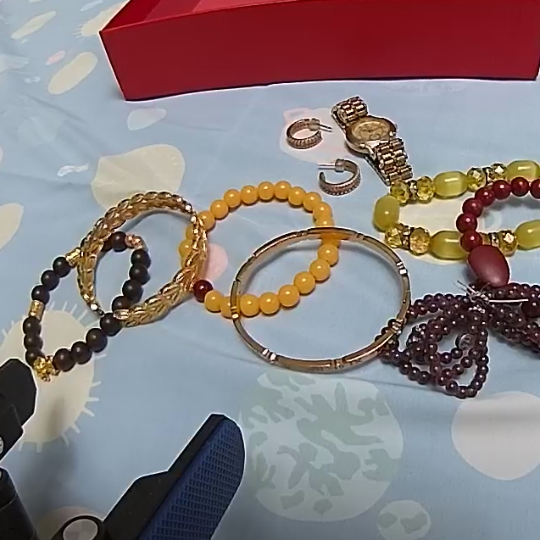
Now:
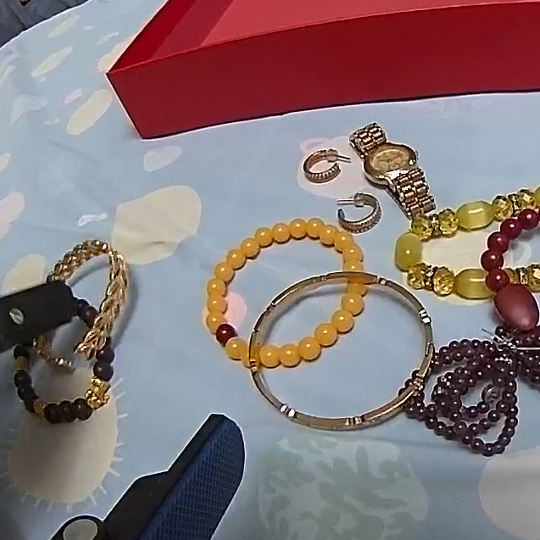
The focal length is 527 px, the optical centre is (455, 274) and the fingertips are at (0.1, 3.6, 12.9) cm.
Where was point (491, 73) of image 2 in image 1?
[469, 59]
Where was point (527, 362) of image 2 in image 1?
[498, 314]
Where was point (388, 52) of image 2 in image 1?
[374, 32]
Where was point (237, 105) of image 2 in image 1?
[222, 73]
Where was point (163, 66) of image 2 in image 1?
[153, 29]
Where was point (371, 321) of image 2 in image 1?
[349, 272]
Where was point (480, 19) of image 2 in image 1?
[461, 8]
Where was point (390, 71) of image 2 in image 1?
[372, 51]
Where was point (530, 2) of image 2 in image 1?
out of view
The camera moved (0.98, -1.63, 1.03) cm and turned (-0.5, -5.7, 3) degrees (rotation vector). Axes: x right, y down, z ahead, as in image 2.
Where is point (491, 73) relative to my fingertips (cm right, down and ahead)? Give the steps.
Same point in image 1: (469, 59)
Lens distortion: too large to triangulate
Depth by eye ≈ 24.1 cm
Right of the camera ≈ 1.7 cm
Down from the camera ≈ -9.7 cm
Offset = (right, down, depth) - fingertips = (1.7, -9.7, 24.1) - (0.1, 3.6, 12.9) = (1.6, -13.3, 11.2) cm
Would closing now pinch that exact spot? no
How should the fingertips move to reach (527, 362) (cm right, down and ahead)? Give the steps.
Same point in image 1: (498, 314)
Lens distortion: small
Without the rotation = (498, 314) rotated by (0.5, 5.7, -3) degrees = (553, 306)
Parallax in y = 306 - 362 = -56 px
Pixels from centre = 306 - 274 = 32 px
Depth = (focal length × move down - pixels from centre × move ahead) / parallax = (527 × (-1.63) - 32 × 1.03) / (-56) = (-859.01 - 32.96) / (-56) = -891.97 / (-56) = 15.9 cm
Right of the camera = (x - centre x) × depth / focal length = (527 - 455) × 15.9 / 527 = 2.2 cm
Down from the camera = (y - centre y) × depth / focal length = (362 - 274) × 15.9 / 527 = 2.7 cm
Offset = (right, down, depth) - fingertips = (2.2, 2.7, 15.9) - (0.1, 3.6, 12.9) = (2.1, -0.9, 3.0) cm
Would closing now pinch that exact spot? no
